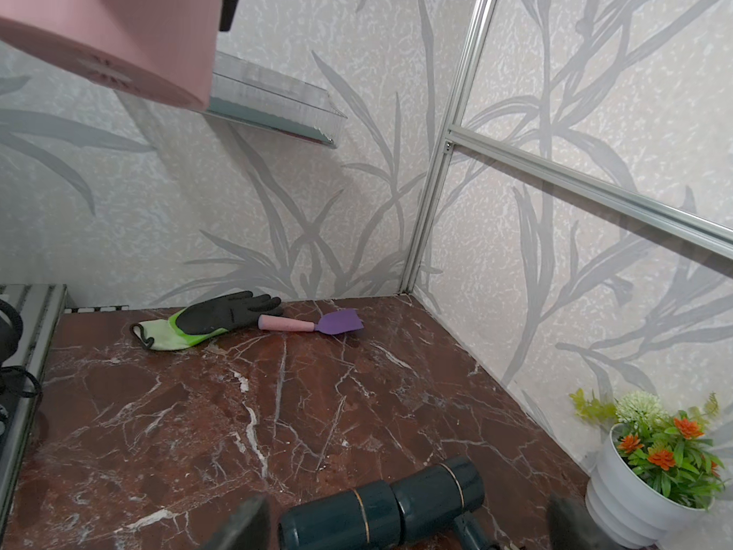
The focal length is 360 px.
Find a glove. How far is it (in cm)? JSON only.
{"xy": [232, 311], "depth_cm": 66.5}
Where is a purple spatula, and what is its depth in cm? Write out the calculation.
Pixel: (343, 321)
Endpoints: (259, 327), (360, 320)
Apparent span = √((360 − 259)² + (327 − 320)²) = 101 px
Physical span ≈ 19.6 cm
Depth = focal length × physical span ÷ apparent span = 360 × 19.6 ÷ 101 = 69.9 cm
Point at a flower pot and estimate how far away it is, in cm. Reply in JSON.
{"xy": [636, 514], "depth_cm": 46.3}
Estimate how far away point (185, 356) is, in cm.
57.5
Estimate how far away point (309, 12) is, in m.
0.63
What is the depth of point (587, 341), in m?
0.63
